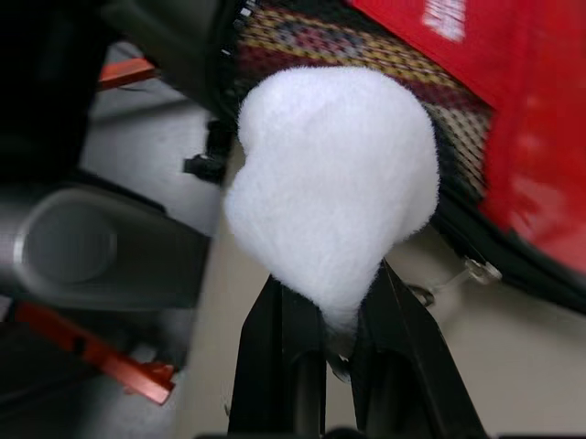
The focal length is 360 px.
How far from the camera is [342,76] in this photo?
0.238 ft

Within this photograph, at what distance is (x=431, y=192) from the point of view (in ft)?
0.239

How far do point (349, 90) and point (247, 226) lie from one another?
1.28 inches

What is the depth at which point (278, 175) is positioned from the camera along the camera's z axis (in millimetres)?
66

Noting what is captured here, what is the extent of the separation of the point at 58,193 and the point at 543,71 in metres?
0.299

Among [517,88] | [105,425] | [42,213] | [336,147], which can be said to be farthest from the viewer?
[105,425]

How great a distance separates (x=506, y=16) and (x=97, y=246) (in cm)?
29.2

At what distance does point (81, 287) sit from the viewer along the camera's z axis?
0.268 meters

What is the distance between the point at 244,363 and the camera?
0.200 feet

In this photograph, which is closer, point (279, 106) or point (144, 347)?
point (279, 106)

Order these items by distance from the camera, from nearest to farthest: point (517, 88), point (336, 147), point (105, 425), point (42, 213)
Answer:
point (336, 147) < point (517, 88) < point (42, 213) < point (105, 425)

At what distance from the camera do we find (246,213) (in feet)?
0.221

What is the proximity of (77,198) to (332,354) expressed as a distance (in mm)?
261

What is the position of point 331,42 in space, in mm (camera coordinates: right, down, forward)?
(18, -69, 139)

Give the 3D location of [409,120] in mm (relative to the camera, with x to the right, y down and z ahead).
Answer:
(23, -19, 68)

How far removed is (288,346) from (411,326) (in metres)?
0.023

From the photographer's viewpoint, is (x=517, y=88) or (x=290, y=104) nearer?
(x=290, y=104)

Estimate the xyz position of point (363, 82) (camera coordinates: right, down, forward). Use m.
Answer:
(0.015, -0.027, 0.070)

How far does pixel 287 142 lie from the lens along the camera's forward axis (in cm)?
6.8

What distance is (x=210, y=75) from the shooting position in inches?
5.49

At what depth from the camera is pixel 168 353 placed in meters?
0.844
